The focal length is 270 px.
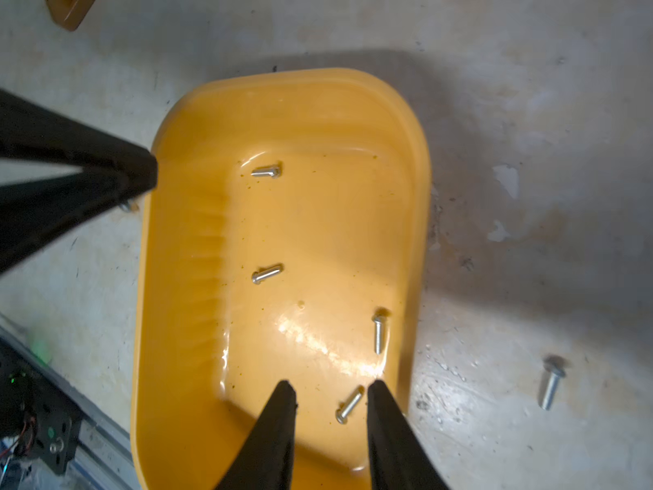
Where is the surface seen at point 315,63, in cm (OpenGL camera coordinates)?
(-0.8, 12.0, -19.4)

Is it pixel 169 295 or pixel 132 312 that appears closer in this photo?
pixel 169 295

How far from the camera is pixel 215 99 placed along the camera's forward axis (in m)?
0.15

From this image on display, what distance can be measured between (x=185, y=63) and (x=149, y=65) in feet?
0.15

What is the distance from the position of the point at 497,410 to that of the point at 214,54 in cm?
30.9

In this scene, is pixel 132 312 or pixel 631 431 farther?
pixel 132 312

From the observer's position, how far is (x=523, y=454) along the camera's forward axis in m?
0.16

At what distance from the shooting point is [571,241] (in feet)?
0.49

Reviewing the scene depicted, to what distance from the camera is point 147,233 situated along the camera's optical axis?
6.19 inches

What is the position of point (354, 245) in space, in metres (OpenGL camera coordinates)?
(0.019, 0.000, -0.185)

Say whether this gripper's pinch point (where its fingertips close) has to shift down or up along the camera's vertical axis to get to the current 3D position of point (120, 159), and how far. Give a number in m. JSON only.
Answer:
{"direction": "up", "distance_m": 0.078}

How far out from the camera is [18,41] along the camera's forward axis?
1.050 ft

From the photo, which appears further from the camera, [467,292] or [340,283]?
[340,283]

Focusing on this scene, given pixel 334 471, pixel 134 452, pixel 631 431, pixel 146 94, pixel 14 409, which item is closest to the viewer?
pixel 631 431

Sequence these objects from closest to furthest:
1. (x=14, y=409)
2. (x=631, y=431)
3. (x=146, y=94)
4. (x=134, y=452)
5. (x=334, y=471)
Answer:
(x=631, y=431) < (x=134, y=452) < (x=334, y=471) < (x=146, y=94) < (x=14, y=409)

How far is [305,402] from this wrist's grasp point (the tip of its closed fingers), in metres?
0.12

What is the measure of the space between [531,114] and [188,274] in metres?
0.23

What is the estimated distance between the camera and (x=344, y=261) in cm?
18.7

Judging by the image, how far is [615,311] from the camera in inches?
5.70

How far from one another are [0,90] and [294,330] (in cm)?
17.5

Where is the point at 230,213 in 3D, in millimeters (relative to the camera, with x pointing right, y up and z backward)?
(-74, 22, -208)

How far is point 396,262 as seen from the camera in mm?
177

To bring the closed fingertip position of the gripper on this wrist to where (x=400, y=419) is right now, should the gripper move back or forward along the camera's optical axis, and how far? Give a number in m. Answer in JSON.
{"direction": "back", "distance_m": 0.020}

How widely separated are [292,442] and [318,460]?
13.0cm

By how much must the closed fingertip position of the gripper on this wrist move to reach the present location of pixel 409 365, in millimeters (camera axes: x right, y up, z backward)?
(40, 1, -26)

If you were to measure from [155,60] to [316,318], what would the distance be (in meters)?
0.26

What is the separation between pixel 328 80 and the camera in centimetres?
12.5
